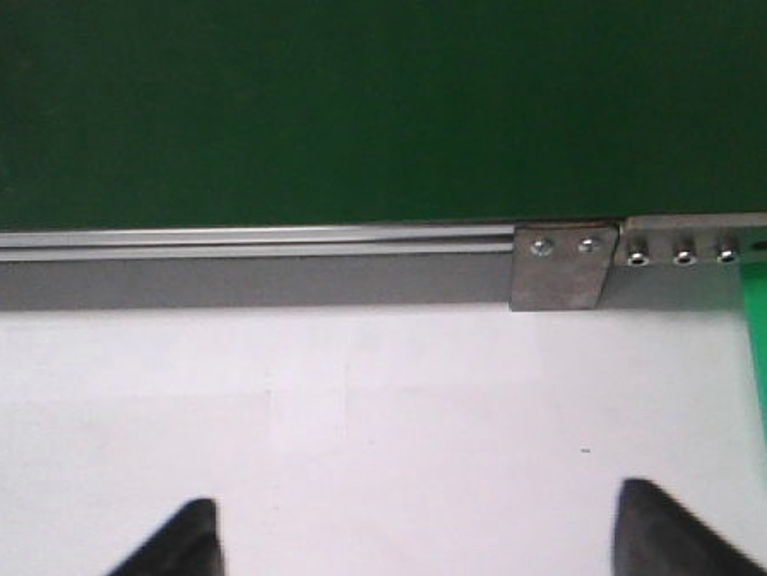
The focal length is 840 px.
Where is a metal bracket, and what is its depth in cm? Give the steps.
Position in the image: (558, 258)
Edge pixels: (512, 265), (610, 265)
Apparent size = 610 − 512 = 98 px
Real size ≈ 3.4 cm
Distance = focal length × real size ÷ apparent size = 840 × 3.4 ÷ 98 = 29.1 cm
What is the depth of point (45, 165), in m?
0.288
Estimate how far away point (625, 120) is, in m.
0.280
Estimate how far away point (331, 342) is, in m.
0.335
